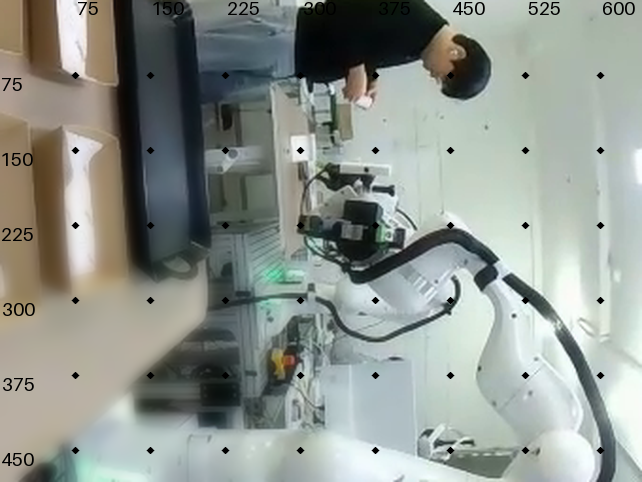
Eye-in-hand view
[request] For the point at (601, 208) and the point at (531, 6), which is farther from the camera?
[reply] The point at (531, 6).
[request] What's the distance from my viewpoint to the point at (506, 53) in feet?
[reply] 15.5 feet.
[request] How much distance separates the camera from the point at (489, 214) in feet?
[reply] 15.8 feet.
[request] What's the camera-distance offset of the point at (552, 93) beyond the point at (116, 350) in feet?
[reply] 12.8 feet.
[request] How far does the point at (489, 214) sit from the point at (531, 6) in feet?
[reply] 5.0 feet.
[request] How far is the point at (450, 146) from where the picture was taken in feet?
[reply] 15.7 feet.
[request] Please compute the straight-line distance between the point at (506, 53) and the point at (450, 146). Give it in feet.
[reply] 2.6 feet.
